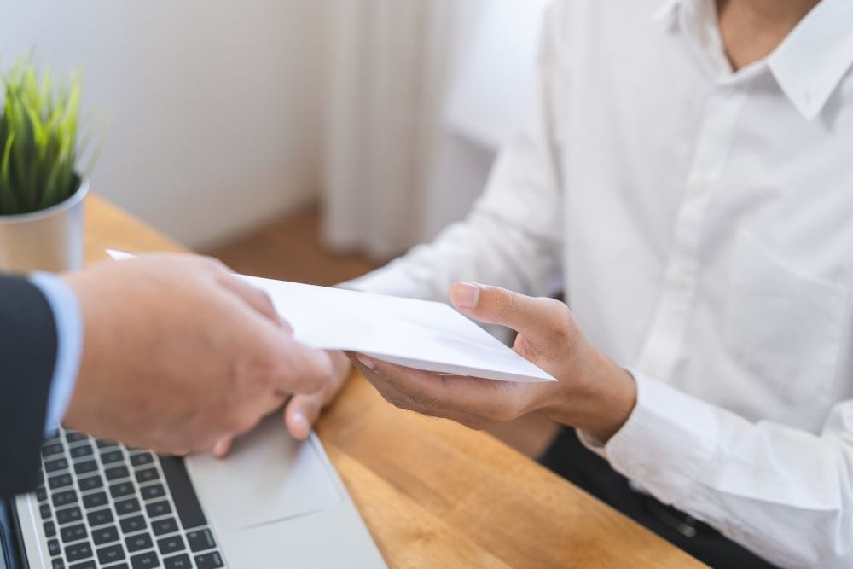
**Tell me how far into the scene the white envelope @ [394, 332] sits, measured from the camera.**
Roughly 23.9 in

